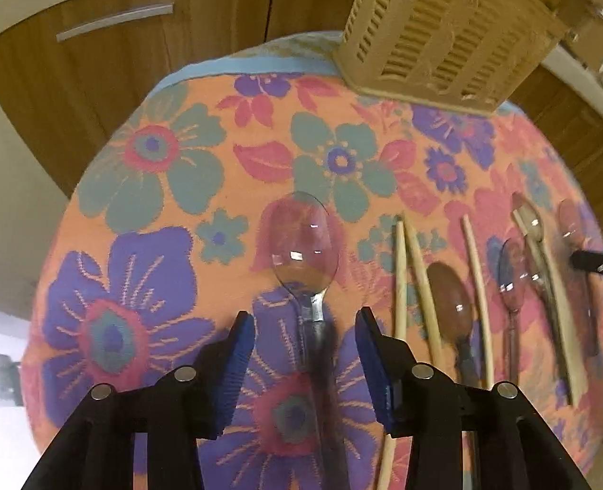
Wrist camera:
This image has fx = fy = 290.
How far back from the lens is the point at (100, 238)?
=> about 12.8 cm
If you stretched a string from the point at (529, 154) straight to the beige slotted utensil basket at pixel (445, 26), how long would it be?
=> about 19.5 cm
Pick the farther one: the point at (529, 154) or the beige slotted utensil basket at pixel (445, 26).
=> the point at (529, 154)
How far is the point at (89, 281) from where the picture was taken?
=> about 11.9 cm
Which one is farther, camera-wise: the point at (411, 420) or the point at (278, 132)?
=> the point at (278, 132)
What is the distance between the camera and the point at (98, 446)?
=> about 4.3 cm
What is the depth value of the point at (476, 259)?
=> about 16.7 cm
